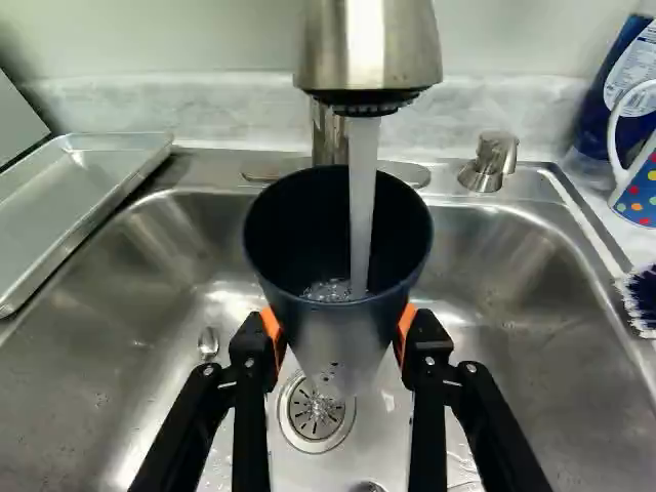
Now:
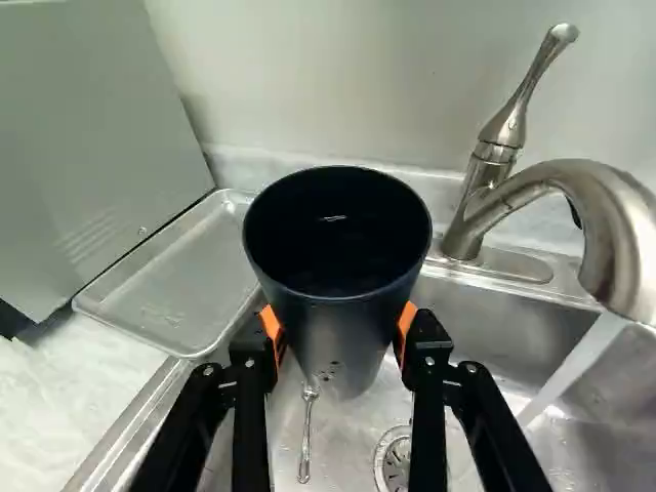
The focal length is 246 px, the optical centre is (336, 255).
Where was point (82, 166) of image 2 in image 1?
out of view
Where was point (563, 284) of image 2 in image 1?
[441, 184]
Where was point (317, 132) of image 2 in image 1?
[150, 40]
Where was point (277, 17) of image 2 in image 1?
out of view
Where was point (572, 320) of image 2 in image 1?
[451, 220]
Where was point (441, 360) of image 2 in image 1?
on the gripper
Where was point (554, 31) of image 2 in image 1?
out of view
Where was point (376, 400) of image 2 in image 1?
hidden
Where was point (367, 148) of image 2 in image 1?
[216, 53]
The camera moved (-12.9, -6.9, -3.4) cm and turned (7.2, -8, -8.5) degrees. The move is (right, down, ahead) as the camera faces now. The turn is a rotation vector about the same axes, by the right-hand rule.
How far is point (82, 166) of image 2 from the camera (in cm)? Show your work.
In image 1: out of view, so can't triangulate
Depth ≈ 30.0 cm
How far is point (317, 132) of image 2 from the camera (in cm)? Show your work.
In image 1: (150, 40)
Lens distortion: too large to triangulate
Depth ≈ 42.7 cm
